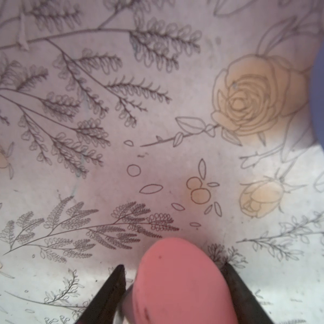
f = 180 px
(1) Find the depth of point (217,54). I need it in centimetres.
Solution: 6.1 centimetres
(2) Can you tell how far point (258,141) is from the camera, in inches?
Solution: 2.7 inches
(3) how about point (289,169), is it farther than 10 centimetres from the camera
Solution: no
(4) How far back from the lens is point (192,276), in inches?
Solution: 2.9 inches
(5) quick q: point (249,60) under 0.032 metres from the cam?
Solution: no
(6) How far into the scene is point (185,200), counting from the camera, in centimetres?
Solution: 8.1 centimetres
